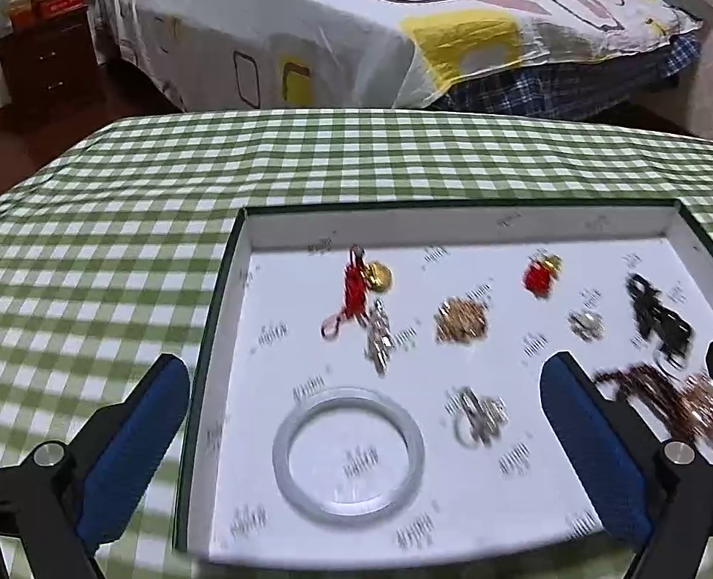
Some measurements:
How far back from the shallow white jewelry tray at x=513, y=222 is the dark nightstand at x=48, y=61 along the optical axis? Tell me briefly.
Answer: By about 113.8 cm.
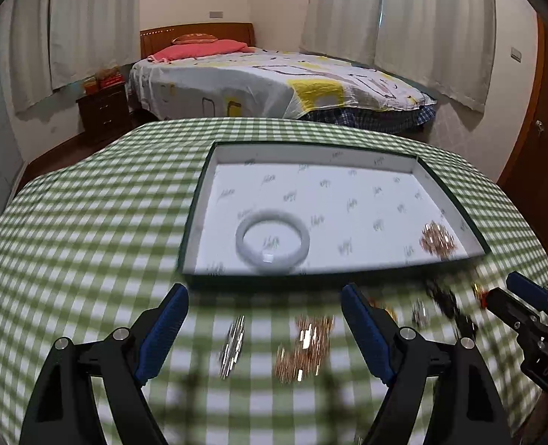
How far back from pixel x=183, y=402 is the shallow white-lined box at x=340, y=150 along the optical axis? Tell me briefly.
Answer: By about 20.8 cm.
